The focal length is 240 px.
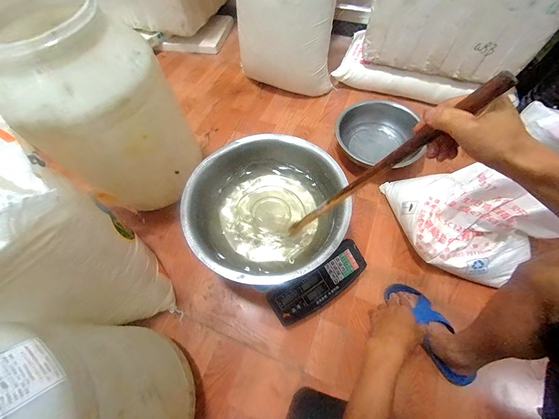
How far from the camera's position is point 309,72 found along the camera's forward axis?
43.28 inches

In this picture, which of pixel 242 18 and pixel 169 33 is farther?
pixel 169 33

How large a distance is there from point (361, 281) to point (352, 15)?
1.44 metres

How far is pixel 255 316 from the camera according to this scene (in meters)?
0.75

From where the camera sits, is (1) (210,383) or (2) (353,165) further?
(2) (353,165)

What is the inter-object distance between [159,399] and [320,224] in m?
0.56

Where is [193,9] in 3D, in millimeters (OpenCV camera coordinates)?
(-460, -1063, 1287)

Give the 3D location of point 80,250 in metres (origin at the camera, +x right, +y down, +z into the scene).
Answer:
(-0.468, 0.097, 0.571)

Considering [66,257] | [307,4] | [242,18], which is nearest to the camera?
[66,257]

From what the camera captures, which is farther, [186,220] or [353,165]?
[353,165]

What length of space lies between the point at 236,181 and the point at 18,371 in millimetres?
624

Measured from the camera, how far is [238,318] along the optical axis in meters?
0.76

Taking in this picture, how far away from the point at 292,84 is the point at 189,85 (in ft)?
1.79

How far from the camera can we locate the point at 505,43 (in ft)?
2.81

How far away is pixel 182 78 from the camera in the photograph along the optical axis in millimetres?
1297

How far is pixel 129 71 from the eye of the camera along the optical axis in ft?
1.83

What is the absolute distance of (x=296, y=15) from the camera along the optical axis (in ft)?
2.97

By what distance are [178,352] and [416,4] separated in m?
1.37

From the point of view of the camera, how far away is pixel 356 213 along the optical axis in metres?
0.88

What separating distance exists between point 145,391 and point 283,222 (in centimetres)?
50.6

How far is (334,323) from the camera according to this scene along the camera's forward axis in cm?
73.8

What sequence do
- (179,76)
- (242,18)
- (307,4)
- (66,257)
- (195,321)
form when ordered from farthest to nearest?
(179,76) > (242,18) > (307,4) > (195,321) > (66,257)

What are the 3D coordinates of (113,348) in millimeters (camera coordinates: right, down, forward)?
(-301, 252, 438)
